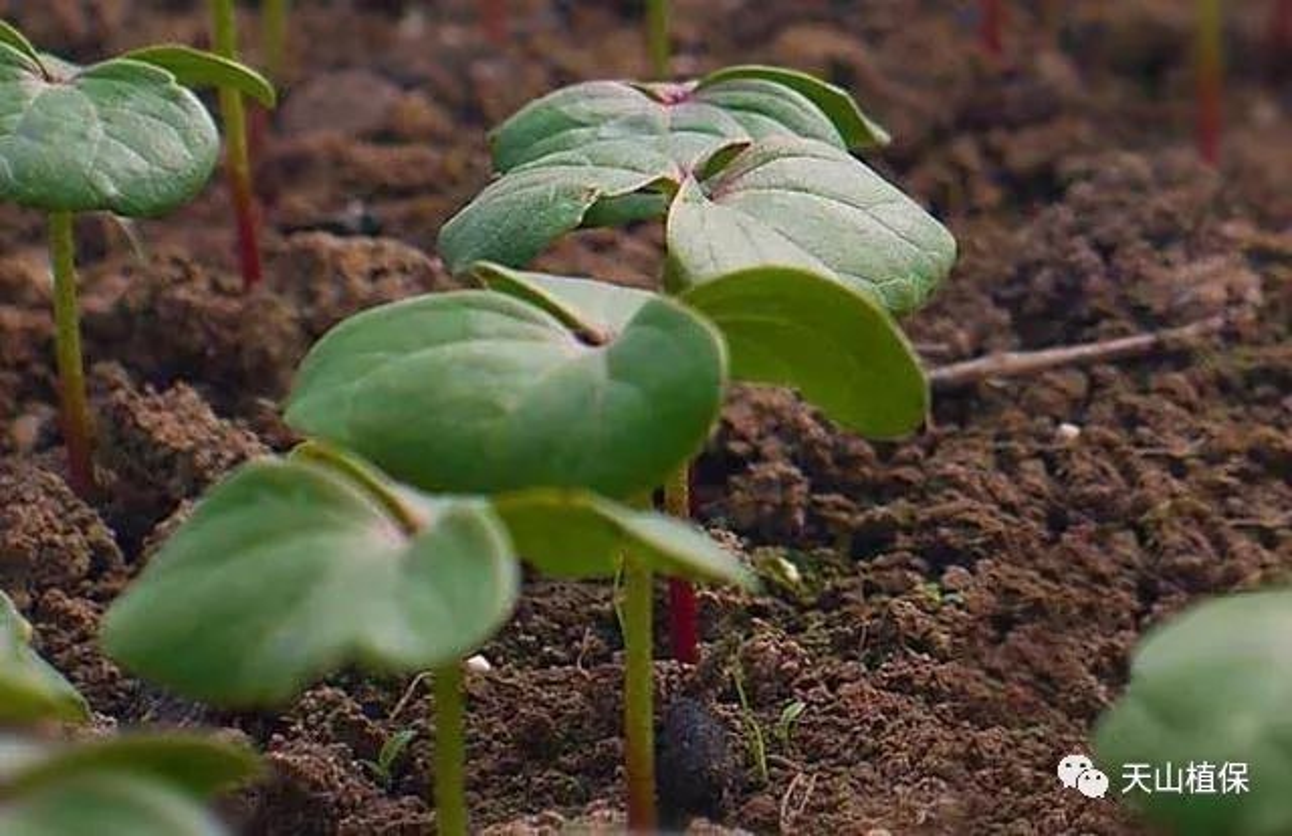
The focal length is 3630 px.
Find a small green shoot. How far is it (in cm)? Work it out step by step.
Location: (751, 727)
Edges: (733, 663), (766, 784)
Size in pixels = √((766 - 733)² + (784 - 663)²) = 125 px
Actual size ≈ 1.4 cm
Depth = focal length × actual size / size in pixels = 3630 × 1.4 / 125 = 40.7 cm
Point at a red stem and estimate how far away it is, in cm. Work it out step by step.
Location: (683, 588)
Edges: (679, 473), (685, 663)
Size in pixels = √((685 - 679)² + (663 - 473)²) = 190 px
Actual size ≈ 2.2 cm
Depth = focal length × actual size / size in pixels = 3630 × 2.2 / 190 = 42.0 cm
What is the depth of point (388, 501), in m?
0.328
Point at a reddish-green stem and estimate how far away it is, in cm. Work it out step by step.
Location: (71, 356)
Edges: (59, 213), (81, 495)
Size in pixels = √((81 - 59)² + (495 - 213)²) = 283 px
Actual size ≈ 3.5 cm
Depth = focal length × actual size / size in pixels = 3630 × 3.5 / 283 = 44.9 cm
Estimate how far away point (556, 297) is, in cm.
35.5
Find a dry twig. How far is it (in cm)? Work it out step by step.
Location: (1072, 354)
Edges: (929, 380), (1224, 328)
Size in pixels = √((1224 - 929)² + (380 - 328)²) = 300 px
Actual size ≈ 4.0 cm
Depth = focal length × actual size / size in pixels = 3630 × 4.0 / 300 = 48.4 cm
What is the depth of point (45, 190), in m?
0.405
